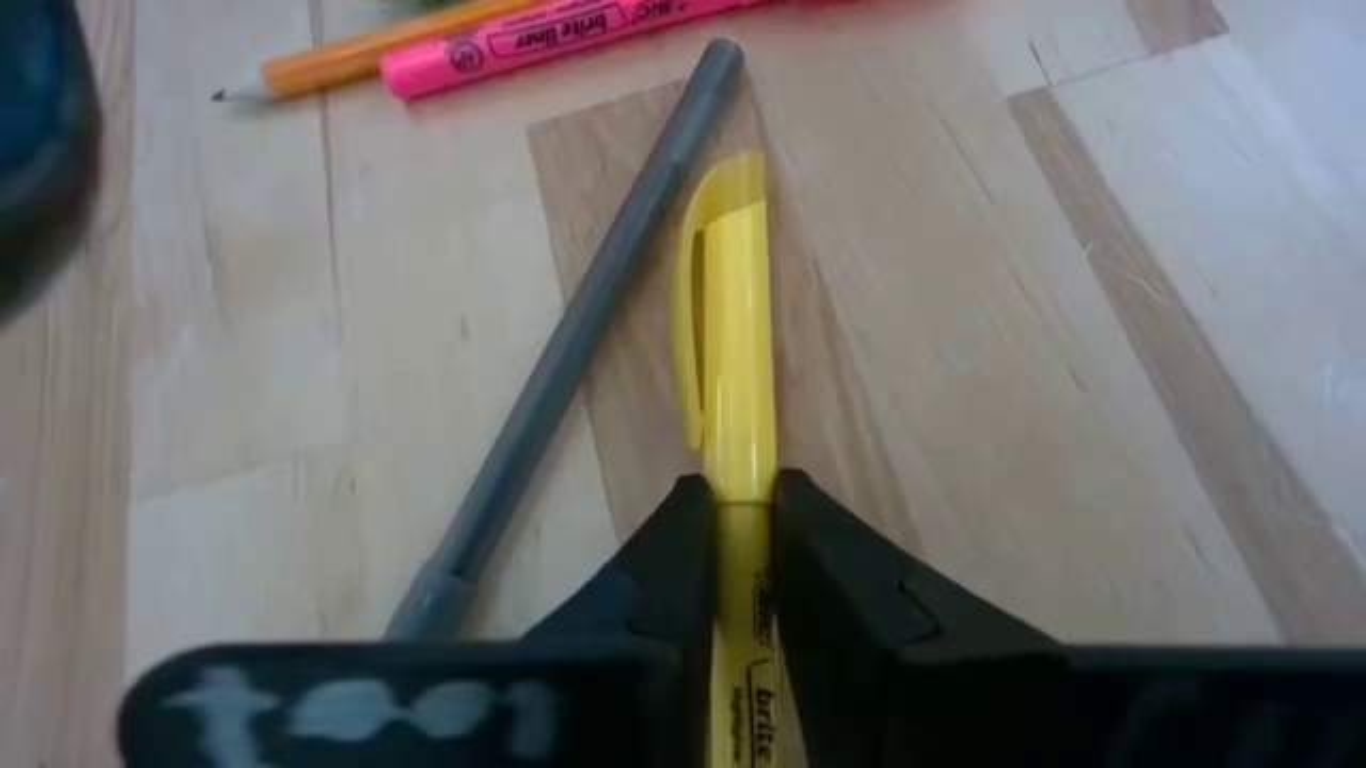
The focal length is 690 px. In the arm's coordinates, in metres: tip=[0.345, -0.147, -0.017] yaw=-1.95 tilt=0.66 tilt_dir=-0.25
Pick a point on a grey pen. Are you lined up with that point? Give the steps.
Grey pen: pixel (568, 350)
Going straight down, the gripper lands at: (751, 511)
Error right in the image ≈ -0.027 m
Error up in the image ≈ 0.024 m
Image right, in the arm's axes = (cos(yaw), sin(yaw)) = (cos(-1.95), sin(-1.95)) = (-0.370, -0.929)
Image up, in the arm's axes = (-sin(yaw), cos(yaw)) = (0.929, -0.370)
Move = error right × image right + error up × image up = -0.027 × (-0.370, -0.929) + 0.024 × (0.929, -0.370) = (0.032, 0.016) m
Target = tip + move = (0.345, -0.147) + (0.032, 0.016) = (0.377, -0.131) m
Length of the move = √(0.032² + 0.016²) = 0.036 m
Lined up (within 0.02 m)? 0.036 ≥ 0.02, so no
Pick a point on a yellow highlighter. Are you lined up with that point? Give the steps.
Yellow highlighter: pixel (726, 321)
Going straight down, the gripper lands at: (751, 511)
Error right in the image ≈ -0.002 m
Error up in the image ≈ 0.025 m
Image right, in the arm's axes = (cos(yaw), sin(yaw)) = (cos(-1.95), sin(-1.95)) = (-0.370, -0.929)
Image up, in the arm's axes = (-sin(yaw), cos(yaw)) = (0.929, -0.370)
Move = error right × image right + error up × image up = -0.002 × (-0.370, -0.929) + 0.025 × (0.929, -0.370) = (0.024, -0.007) m
Target = tip + move = (0.345, -0.147) + (0.024, -0.007) = (0.369, -0.154) m
Length of the move = √(0.024² + (-0.007)²) = 0.025 m
Lined up (within 0.02 m)? 0.025 ≥ 0.02, so no
